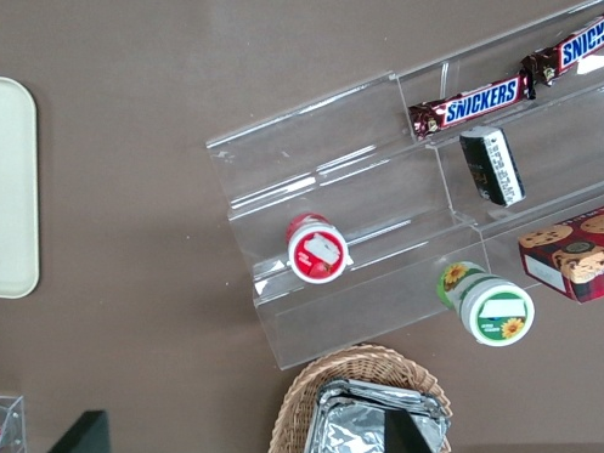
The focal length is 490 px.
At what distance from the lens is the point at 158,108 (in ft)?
1.812

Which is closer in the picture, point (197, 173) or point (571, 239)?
point (571, 239)

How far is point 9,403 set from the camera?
2.009 feet

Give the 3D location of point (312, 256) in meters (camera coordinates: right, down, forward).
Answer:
(0.009, 0.027, 0.420)

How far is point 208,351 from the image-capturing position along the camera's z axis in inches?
24.19

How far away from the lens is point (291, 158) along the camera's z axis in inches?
22.36

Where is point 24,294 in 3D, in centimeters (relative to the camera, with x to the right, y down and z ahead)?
(-34.3, 8.4, 58.3)

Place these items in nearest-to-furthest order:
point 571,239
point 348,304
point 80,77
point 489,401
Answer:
point 571,239 → point 348,304 → point 80,77 → point 489,401

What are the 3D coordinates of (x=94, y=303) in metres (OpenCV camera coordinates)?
(-0.262, 0.097, 0.595)

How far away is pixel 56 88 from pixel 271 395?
18.03 inches

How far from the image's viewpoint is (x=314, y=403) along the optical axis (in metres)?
0.615

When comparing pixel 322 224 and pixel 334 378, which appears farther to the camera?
pixel 334 378

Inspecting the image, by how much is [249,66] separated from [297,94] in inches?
2.41

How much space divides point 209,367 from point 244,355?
0.162ft

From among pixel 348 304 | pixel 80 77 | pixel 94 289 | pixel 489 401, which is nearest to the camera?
pixel 348 304

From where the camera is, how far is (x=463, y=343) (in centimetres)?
63.1

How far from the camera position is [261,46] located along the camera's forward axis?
1.792 ft

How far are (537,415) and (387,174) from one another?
0.397 meters

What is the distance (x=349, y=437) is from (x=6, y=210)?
1.598 ft

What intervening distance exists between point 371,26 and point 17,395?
636 mm

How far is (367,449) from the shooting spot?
1.831 ft

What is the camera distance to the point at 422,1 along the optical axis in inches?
21.65
